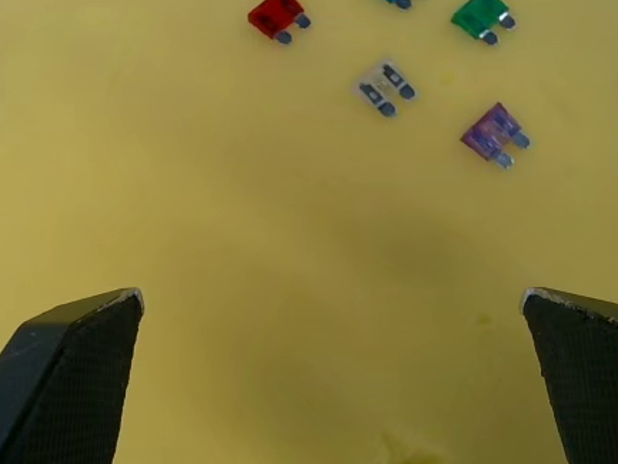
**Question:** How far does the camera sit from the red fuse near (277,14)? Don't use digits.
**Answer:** Twenty-one centimetres

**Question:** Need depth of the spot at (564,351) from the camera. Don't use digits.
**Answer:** Nine centimetres

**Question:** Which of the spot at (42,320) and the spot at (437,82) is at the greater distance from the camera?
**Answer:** The spot at (437,82)

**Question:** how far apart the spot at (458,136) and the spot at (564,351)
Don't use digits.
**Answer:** Twelve centimetres

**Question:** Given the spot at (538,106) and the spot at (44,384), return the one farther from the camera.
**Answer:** The spot at (538,106)

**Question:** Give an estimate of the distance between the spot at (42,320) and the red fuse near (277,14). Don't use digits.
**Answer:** Seventeen centimetres

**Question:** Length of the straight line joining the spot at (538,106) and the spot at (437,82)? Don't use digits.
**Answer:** Four centimetres

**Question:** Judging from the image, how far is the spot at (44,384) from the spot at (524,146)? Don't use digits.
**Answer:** Eighteen centimetres

